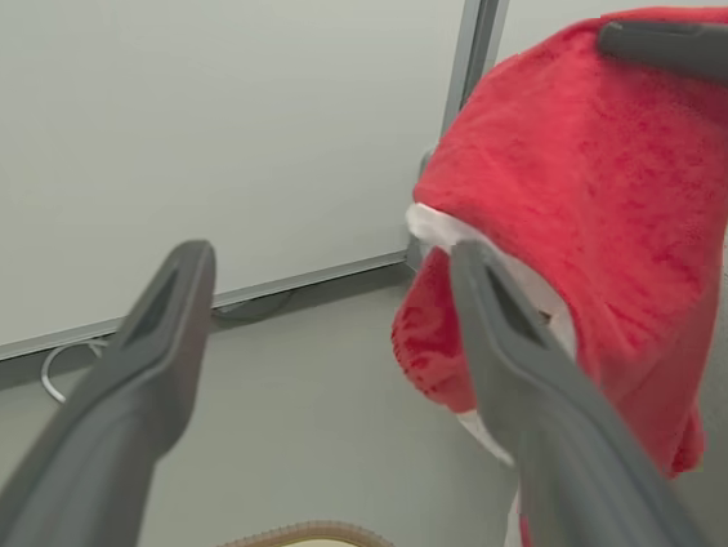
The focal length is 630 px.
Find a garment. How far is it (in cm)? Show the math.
Location: (579, 174)
Opposite edges: (415, 199), (722, 243)
Size in pixels = √((722 − 415)² + (243 − 199)²) = 310 px
True size ≈ 9.0 cm
Depth = focal length × true size ÷ size in pixels = 630 × 9.0 ÷ 310 = 18.3 cm
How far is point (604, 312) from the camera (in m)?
0.166
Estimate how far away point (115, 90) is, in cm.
62.7
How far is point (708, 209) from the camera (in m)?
0.182
